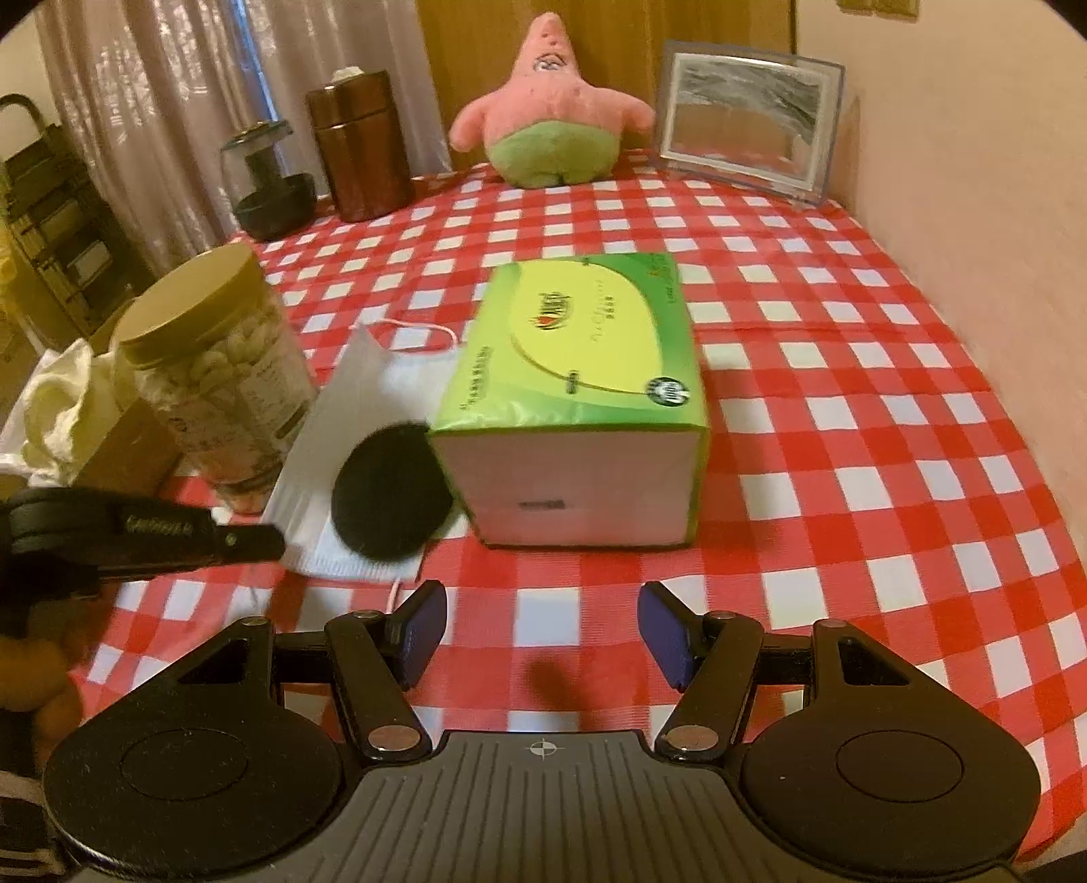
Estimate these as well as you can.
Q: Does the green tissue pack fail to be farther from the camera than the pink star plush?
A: Yes.
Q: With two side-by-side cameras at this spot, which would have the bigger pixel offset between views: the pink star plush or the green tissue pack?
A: The green tissue pack.
